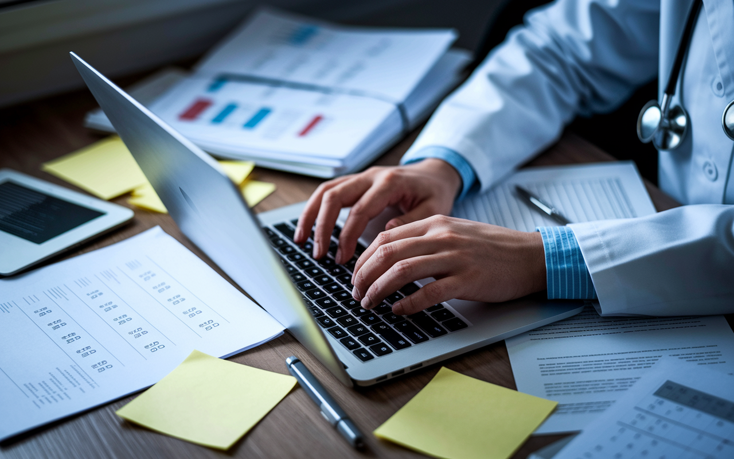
the silver pen seen at x=325, y=403 observed depth - 53.9 centimeters
farther target (the laptop keyboard, the printed document seen at x=562, y=196) - the printed document
depth at the blue shirt cuff seen at x=565, y=265 - 61.4 centimeters
the silver pen seen at x=325, y=403 breadth - 1.2 centimeters
